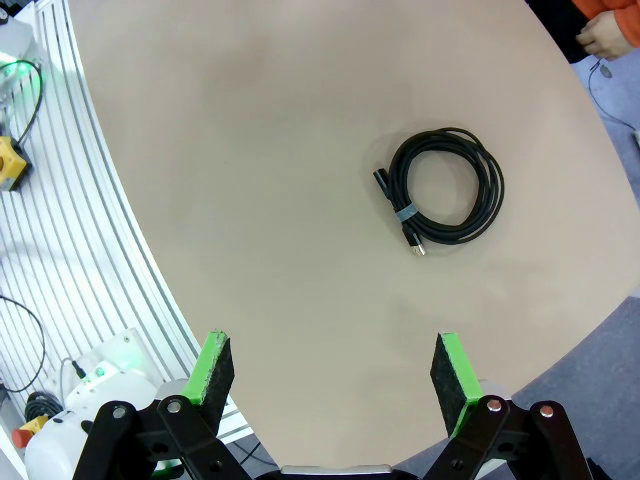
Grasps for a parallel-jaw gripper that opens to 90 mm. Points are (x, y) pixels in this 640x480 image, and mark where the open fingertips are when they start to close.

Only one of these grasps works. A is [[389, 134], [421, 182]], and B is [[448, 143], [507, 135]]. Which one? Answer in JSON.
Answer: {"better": "A", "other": "finger_hits_object"}

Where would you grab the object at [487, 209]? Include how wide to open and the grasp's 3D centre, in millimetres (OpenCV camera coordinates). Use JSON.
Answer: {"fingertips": [[457, 209], [474, 247]], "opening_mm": 45, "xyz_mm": [156, -22, 372]}

